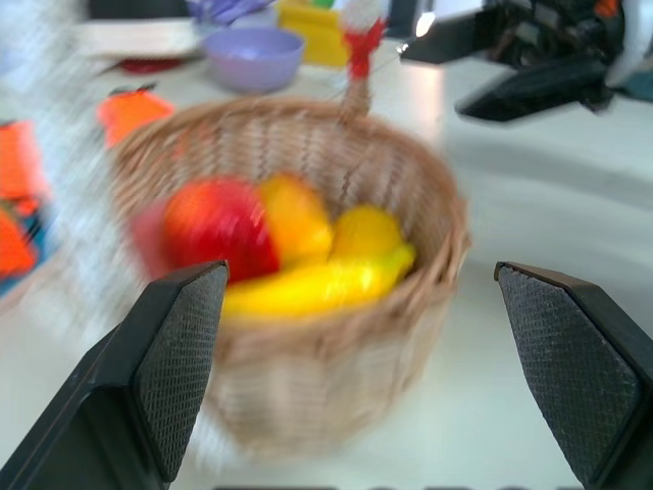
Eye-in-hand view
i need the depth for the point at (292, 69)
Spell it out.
Twenty inches
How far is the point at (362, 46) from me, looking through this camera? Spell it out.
Nine inches
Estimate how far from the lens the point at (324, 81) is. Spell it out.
Twenty-two inches
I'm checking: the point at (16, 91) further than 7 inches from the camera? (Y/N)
N
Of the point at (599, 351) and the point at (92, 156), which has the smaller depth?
The point at (599, 351)
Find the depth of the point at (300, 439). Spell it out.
Seven inches
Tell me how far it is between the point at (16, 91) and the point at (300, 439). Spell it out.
Seven inches
